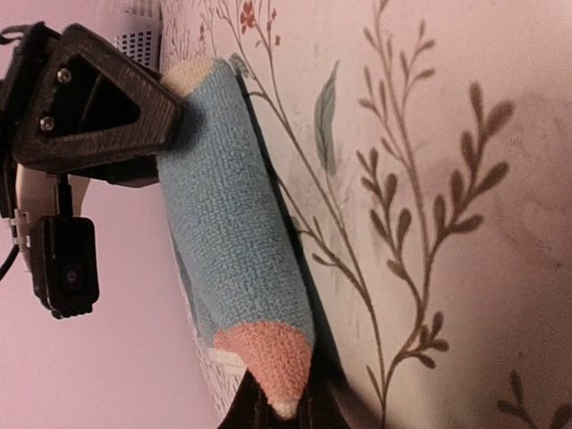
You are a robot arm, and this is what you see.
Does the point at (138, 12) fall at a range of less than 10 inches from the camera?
No
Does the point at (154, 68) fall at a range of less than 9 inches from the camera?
No
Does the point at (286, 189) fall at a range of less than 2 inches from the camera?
No
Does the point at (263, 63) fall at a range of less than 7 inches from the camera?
Yes
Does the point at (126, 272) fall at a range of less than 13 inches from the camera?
No
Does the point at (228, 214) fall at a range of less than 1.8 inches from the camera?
No
